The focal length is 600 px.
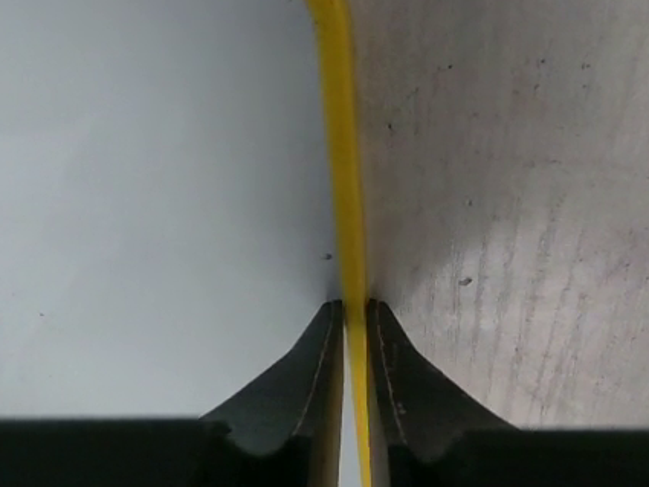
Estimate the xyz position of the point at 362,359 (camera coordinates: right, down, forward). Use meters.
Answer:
(0.011, 0.032, 0.163)

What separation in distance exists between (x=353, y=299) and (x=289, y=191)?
34 millimetres

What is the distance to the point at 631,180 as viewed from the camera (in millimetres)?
112

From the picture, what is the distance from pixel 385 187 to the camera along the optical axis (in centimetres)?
12.8

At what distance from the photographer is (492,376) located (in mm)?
156

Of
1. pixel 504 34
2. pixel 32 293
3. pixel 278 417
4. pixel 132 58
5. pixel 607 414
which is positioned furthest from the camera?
pixel 32 293

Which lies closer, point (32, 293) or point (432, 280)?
point (432, 280)

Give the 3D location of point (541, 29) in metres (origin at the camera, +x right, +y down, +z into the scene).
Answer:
(0.037, -0.036, 0.100)

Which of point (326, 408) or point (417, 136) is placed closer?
point (326, 408)

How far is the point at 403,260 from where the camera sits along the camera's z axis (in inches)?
5.46

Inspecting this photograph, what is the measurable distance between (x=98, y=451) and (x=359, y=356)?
0.431 feet

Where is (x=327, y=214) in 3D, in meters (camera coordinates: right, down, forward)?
(0.001, -0.007, 0.136)

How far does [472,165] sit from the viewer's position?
4.69 inches

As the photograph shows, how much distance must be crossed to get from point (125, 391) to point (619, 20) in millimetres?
183

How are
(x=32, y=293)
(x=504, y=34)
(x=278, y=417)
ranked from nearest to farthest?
1. (x=278, y=417)
2. (x=504, y=34)
3. (x=32, y=293)

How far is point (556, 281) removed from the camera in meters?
0.132

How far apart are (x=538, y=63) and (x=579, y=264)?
47 mm

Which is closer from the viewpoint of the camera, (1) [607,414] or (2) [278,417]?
(2) [278,417]

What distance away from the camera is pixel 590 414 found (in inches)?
6.14

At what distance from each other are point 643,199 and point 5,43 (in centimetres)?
13.6

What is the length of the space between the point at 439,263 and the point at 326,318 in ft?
0.096

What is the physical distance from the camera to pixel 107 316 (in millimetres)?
182

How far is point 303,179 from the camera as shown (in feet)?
0.432
